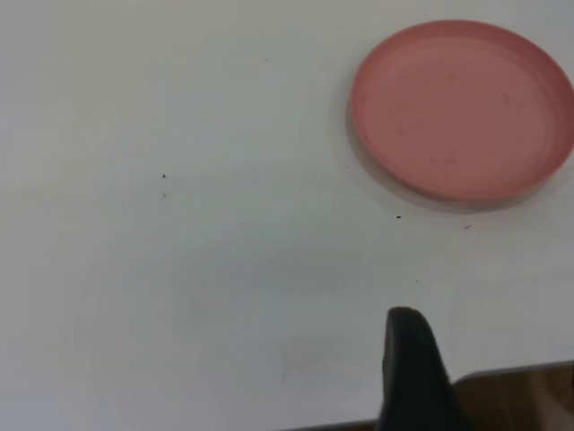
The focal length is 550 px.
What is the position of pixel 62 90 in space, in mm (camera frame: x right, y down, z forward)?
(-224, -128, 538)

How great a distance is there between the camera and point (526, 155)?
0.482 m

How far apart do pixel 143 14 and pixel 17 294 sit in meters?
0.312

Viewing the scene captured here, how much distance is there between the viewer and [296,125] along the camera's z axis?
20.04 inches

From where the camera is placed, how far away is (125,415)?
1.314ft

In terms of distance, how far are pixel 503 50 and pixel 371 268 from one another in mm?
265

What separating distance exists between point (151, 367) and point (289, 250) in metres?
0.139

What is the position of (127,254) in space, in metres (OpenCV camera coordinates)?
(-0.137, 0.027, 0.457)

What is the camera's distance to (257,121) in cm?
51.3

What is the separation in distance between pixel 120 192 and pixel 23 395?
178 mm

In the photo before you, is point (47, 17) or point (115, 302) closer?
point (115, 302)

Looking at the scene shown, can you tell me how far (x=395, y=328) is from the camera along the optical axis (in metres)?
0.112

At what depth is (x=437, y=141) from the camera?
493 millimetres

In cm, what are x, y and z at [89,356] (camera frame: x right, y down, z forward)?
(-15.5, 10.3, 42.1)

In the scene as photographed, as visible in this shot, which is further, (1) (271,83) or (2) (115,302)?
(1) (271,83)

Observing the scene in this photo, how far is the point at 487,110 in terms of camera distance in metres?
0.507

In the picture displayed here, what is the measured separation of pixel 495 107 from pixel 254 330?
0.299 m

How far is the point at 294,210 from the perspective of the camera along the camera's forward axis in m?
0.470

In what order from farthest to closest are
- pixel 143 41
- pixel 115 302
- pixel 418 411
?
pixel 143 41 → pixel 115 302 → pixel 418 411

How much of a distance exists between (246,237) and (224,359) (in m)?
0.102

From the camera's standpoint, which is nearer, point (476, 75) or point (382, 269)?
point (382, 269)

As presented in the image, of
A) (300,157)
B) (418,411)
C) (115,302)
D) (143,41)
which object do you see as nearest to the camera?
(418,411)

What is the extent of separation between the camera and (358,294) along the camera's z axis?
43.4cm
